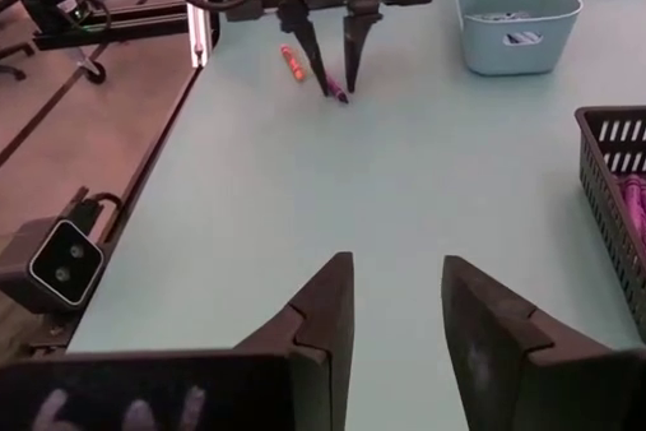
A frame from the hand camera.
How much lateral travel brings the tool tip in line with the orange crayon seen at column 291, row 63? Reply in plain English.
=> 8.9 centimeters to the left or so.
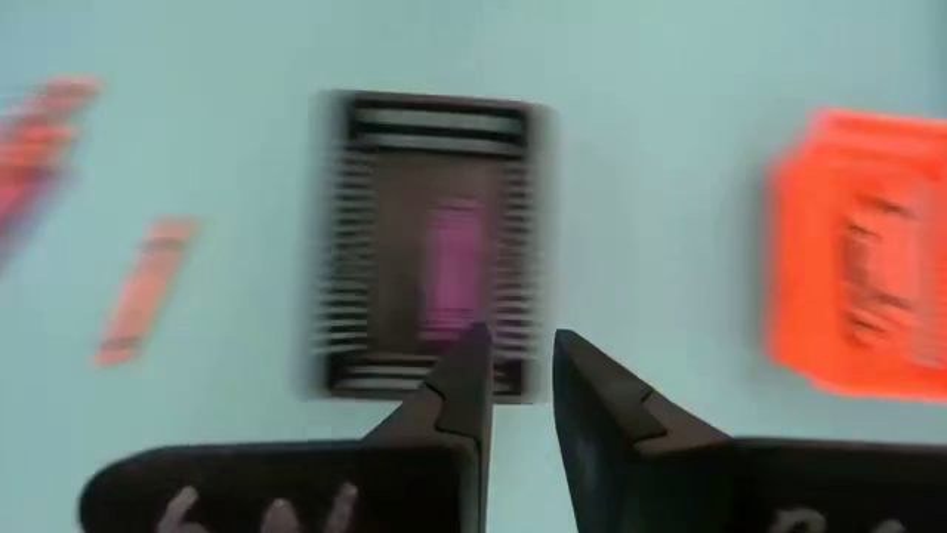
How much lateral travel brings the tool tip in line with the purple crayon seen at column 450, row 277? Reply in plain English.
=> 2.8 centimeters to the left or so.
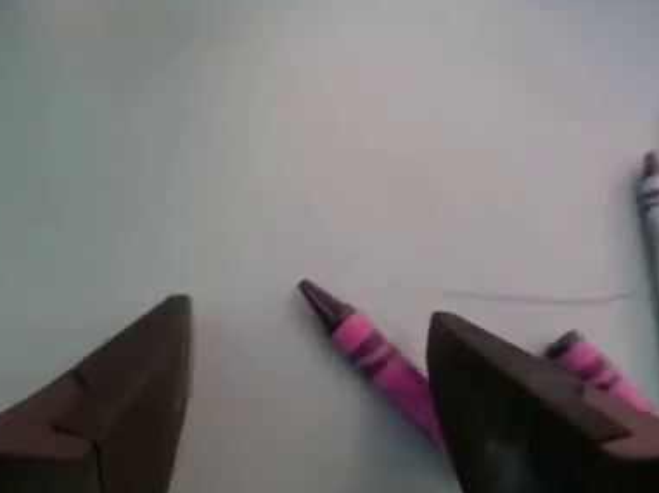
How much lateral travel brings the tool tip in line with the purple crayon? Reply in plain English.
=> 1.0 centimeters to the right or so.
